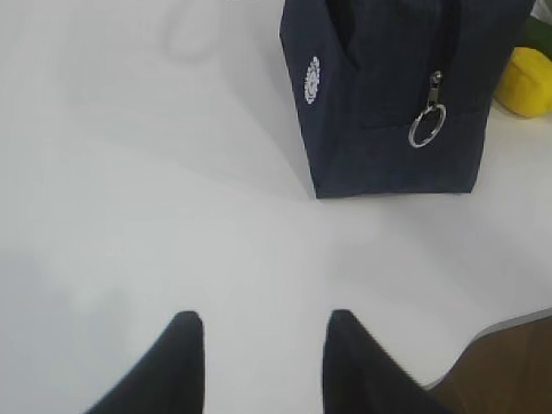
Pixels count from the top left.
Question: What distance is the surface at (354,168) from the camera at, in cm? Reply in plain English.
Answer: From the viewpoint of this photo, the surface at (354,168) is 38.9 cm away.

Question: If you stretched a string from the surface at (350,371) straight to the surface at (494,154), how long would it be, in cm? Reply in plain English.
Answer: The distance of the surface at (350,371) from the surface at (494,154) is about 41.0 cm.

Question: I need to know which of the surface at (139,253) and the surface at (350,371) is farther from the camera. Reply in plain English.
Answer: Of the two, the surface at (139,253) and the surface at (350,371), the farther is the surface at (139,253).

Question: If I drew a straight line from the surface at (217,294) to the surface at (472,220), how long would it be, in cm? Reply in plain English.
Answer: The distance from the surface at (217,294) to the surface at (472,220) is 19.7 cm.

